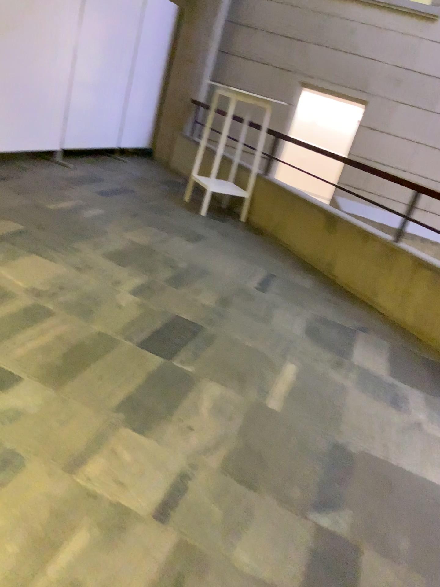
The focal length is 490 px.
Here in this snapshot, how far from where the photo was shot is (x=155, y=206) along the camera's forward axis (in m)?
4.60

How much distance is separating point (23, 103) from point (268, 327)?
3129 mm

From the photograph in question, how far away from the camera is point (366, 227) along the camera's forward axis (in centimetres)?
387

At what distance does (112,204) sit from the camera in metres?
4.28

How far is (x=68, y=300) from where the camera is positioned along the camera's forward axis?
97.1 inches

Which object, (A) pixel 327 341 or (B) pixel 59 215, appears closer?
(A) pixel 327 341

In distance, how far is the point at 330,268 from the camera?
4.05 metres

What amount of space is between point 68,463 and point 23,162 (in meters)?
3.98

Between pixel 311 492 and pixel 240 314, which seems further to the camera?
pixel 240 314

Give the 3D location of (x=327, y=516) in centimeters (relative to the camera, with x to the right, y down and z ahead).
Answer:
(35, 75, 159)

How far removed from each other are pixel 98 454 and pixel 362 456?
1.03 m

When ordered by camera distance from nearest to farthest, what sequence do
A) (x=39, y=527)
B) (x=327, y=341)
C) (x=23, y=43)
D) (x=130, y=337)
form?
(x=39, y=527), (x=130, y=337), (x=327, y=341), (x=23, y=43)

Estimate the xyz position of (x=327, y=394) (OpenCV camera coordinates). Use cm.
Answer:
(52, 51, 232)

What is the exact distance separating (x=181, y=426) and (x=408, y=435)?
1070 millimetres

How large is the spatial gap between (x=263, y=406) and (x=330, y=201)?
265 centimetres

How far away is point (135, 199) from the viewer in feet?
15.2

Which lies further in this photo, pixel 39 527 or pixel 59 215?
pixel 59 215

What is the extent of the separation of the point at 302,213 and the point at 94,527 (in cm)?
355

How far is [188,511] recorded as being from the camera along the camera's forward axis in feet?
4.78

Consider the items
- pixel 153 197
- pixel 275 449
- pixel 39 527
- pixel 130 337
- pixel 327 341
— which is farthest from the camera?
pixel 153 197

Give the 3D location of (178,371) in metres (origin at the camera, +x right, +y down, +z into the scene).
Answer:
(-0.18, 0.37, 2.14)

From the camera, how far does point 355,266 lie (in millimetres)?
3822

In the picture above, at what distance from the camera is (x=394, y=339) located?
125 inches
